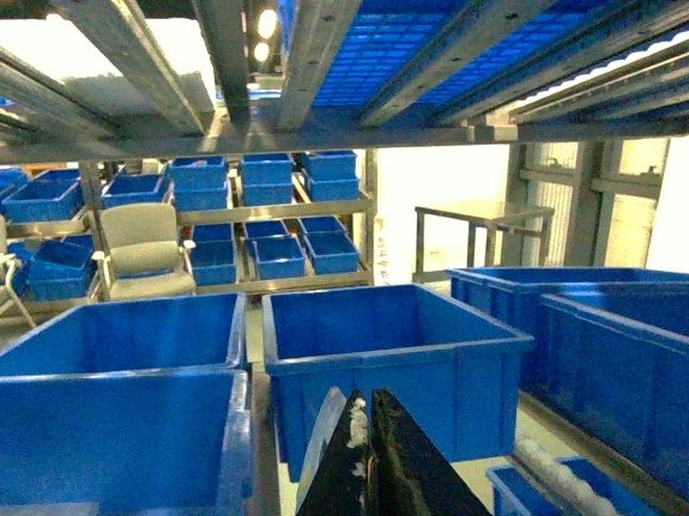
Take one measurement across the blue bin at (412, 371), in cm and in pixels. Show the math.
Actual size ~ 33.2 cm
Edge pixels: (272, 389), (519, 358)
Size in pixels = sqrt((519 - 272)**2 + (389 - 358)**2) = 249 px
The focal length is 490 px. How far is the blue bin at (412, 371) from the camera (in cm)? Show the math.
Depth = focal length * actual size / size in pixels = 490 * 33.2 / 249 = 65.3 cm
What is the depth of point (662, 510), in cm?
53.7
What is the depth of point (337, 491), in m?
0.068
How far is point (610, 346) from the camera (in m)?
0.606
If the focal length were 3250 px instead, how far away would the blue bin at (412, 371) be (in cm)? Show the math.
Depth = focal length * actual size / size in pixels = 3250 * 33.2 / 249 = 433.3 cm
